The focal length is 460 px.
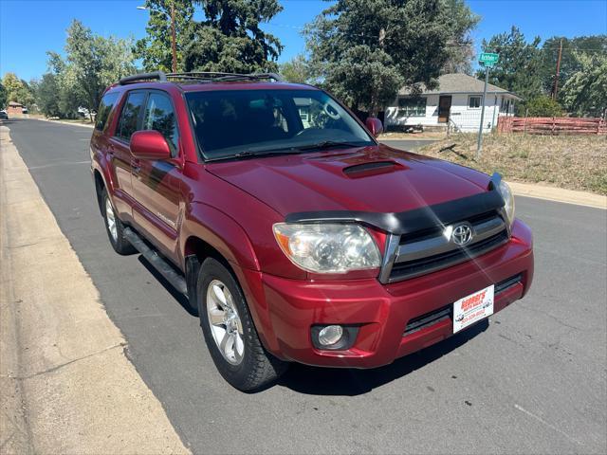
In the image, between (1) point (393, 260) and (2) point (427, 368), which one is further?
(2) point (427, 368)

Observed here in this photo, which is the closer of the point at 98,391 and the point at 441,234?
the point at 441,234

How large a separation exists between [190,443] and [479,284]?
5.93 feet

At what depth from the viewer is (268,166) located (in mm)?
2914

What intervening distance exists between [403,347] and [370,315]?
319 millimetres

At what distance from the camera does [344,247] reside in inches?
89.5

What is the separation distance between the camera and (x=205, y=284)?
9.75 feet

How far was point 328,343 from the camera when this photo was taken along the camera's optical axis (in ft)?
7.59

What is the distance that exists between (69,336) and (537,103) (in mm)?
50095

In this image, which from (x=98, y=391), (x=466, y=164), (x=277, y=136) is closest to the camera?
(x=98, y=391)

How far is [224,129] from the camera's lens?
3.39m

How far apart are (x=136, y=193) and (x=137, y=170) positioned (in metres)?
0.26

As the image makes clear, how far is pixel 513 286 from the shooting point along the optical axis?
2920mm

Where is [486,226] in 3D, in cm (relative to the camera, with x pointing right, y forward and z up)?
(108, 273, 1)

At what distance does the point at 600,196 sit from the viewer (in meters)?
9.71

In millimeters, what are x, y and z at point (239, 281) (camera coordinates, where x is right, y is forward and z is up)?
(-346, 2492, -289)

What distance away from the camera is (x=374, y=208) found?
7.73ft

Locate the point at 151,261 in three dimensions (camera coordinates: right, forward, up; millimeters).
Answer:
(-1337, 4051, -296)

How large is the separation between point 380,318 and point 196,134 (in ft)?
6.22

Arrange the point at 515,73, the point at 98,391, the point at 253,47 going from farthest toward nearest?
1. the point at 515,73
2. the point at 253,47
3. the point at 98,391

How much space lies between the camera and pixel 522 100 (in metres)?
48.7

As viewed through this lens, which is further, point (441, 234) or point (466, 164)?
point (466, 164)

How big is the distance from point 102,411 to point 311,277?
1.58 meters
